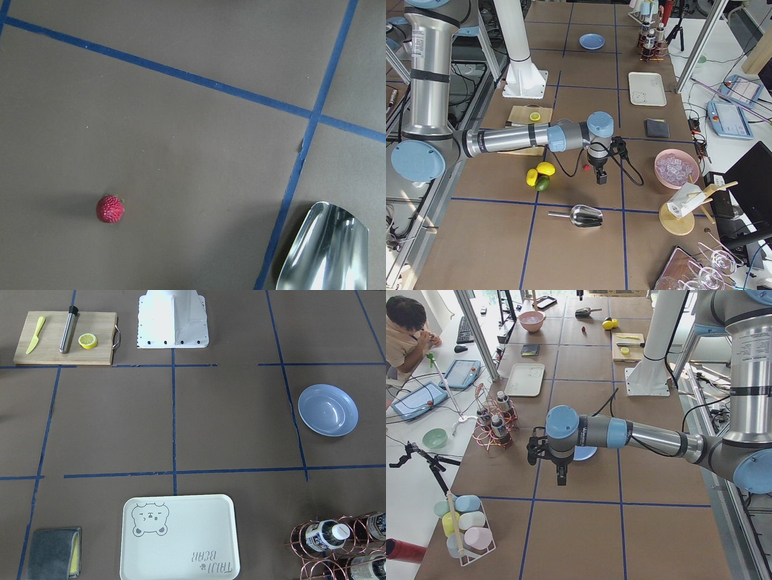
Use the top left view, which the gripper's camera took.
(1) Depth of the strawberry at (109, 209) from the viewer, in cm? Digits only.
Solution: 31.4
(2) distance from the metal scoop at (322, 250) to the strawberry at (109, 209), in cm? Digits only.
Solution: 24.5
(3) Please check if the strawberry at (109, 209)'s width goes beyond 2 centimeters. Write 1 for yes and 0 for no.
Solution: 1
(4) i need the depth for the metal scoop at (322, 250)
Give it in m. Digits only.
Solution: 0.315
